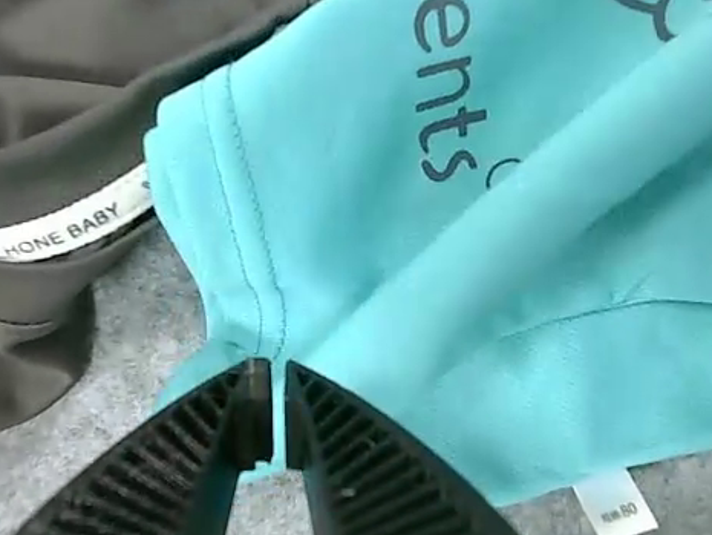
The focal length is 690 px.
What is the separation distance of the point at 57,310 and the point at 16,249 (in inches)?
0.83

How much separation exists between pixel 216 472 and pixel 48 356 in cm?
10.6

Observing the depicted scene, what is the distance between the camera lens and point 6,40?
18.1 centimetres

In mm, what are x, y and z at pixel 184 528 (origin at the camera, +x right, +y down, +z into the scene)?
(-22, 33, 88)

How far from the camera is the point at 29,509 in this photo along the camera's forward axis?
0.670 feet

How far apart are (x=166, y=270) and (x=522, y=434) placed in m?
0.101

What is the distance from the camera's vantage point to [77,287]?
16.7 cm

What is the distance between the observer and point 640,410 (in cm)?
16.3

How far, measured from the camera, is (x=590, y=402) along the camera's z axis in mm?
161

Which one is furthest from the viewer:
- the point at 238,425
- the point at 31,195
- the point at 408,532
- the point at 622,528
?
the point at 622,528

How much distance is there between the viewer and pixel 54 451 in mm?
200

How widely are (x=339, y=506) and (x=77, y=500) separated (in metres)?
0.034

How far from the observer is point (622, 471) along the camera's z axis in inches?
7.24

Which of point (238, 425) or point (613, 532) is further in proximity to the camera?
point (613, 532)

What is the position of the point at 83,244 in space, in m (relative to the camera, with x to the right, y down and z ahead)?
(-0.064, -0.005, 0.160)

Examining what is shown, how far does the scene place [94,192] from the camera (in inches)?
6.19

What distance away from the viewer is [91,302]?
0.194 meters

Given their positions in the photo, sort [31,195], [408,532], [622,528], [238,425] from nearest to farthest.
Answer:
[408,532] < [238,425] < [31,195] < [622,528]

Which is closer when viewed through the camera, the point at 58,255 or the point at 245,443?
the point at 245,443

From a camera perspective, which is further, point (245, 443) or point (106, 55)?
point (106, 55)

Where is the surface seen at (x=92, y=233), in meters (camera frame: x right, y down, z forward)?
(-0.061, -0.008, 0.159)

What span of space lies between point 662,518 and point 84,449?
15.8 cm
